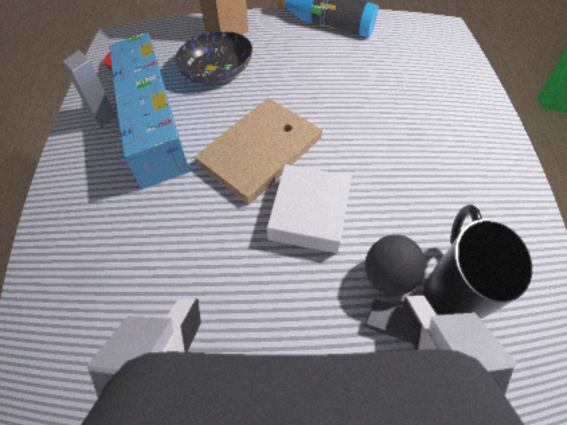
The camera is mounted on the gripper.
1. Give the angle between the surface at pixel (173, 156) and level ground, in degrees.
90
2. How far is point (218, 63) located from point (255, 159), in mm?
198
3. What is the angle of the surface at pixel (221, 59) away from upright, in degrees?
90
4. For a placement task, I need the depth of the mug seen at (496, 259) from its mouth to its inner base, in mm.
84
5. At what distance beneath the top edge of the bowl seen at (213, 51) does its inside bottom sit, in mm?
26
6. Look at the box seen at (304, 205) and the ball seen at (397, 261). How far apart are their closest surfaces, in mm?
27
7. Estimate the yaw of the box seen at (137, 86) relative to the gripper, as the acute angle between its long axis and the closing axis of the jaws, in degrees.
68
